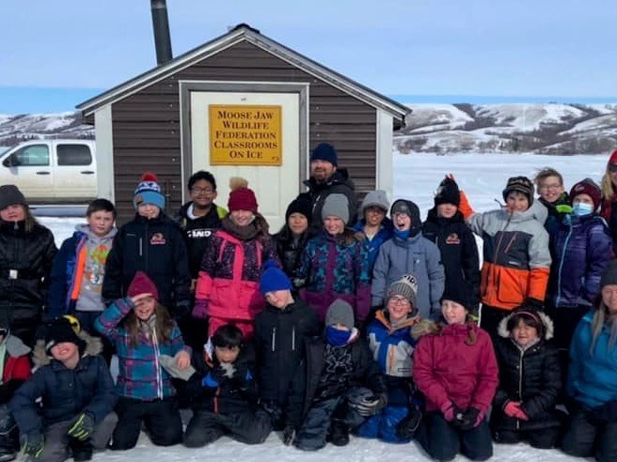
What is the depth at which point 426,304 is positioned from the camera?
5.00m

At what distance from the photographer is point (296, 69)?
9.22 m

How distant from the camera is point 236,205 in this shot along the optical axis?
4.92 meters

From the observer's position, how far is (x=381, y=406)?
4492 millimetres

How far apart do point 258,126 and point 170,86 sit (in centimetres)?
130

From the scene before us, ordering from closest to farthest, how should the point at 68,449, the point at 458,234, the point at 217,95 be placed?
the point at 68,449 → the point at 458,234 → the point at 217,95

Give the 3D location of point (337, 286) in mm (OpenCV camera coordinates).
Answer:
(209, 410, 4965)

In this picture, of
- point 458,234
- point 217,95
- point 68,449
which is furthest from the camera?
point 217,95

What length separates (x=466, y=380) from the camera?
4439 mm

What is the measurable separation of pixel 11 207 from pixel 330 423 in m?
2.70

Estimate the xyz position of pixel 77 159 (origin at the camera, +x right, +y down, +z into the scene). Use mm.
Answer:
(-5016, -1563, 14489)

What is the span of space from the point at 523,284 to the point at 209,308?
2.31 meters

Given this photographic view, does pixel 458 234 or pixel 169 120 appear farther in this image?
pixel 169 120

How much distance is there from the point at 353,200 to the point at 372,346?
136 cm

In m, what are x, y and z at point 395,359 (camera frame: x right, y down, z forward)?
(0.60, 0.89, 4.71)

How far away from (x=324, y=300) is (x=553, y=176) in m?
2.08

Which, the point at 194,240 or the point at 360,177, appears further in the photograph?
the point at 360,177

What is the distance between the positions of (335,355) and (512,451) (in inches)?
50.1

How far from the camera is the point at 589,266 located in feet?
15.9

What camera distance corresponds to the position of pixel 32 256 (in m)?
4.85

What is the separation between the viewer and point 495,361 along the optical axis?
4451mm

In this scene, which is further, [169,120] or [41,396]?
[169,120]

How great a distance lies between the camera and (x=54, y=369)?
428cm
